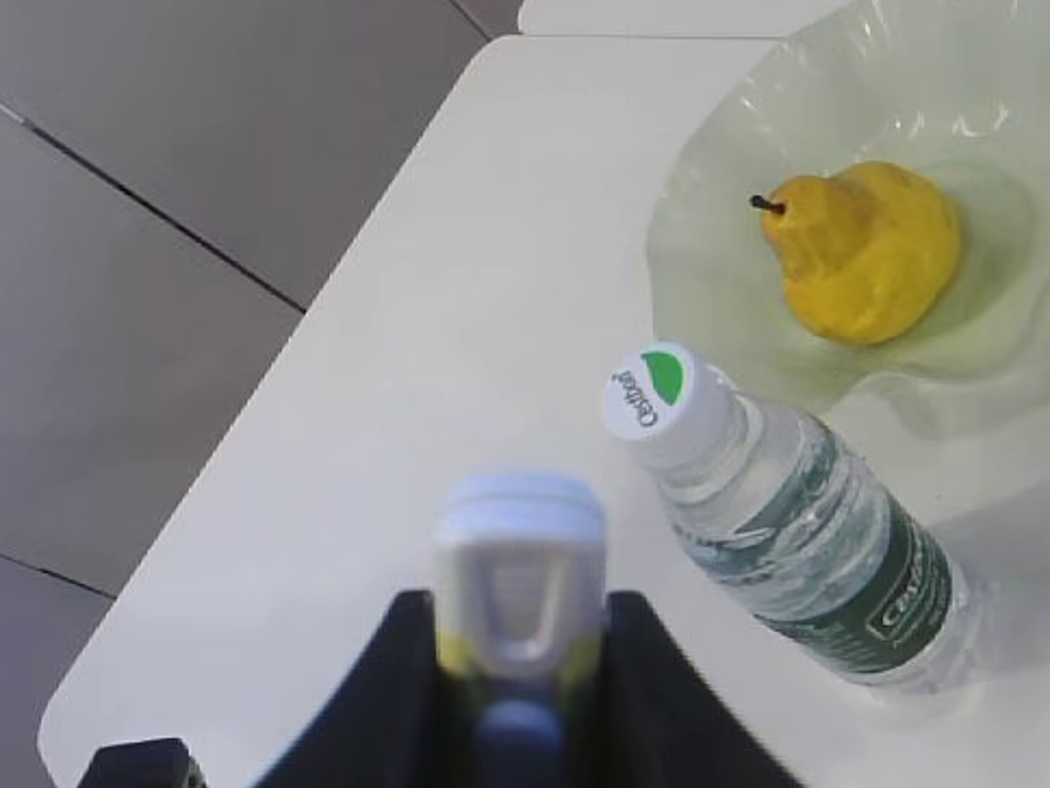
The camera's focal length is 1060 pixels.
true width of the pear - 0.07 m.
